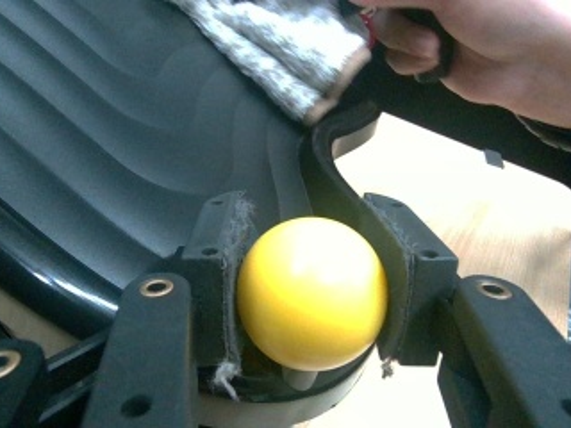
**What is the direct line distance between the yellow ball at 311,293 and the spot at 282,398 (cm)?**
From the yellow ball at 311,293 to the spot at 282,398 it is 3.2cm.

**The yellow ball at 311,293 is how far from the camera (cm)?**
Along the camera's viewing axis, the yellow ball at 311,293 is 7.1cm out.

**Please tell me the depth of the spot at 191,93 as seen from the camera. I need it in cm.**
Measured from the camera, the spot at 191,93 is 17.1cm away.

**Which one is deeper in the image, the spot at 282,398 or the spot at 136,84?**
Of the spot at 136,84 and the spot at 282,398, the one with the larger depth is the spot at 136,84.

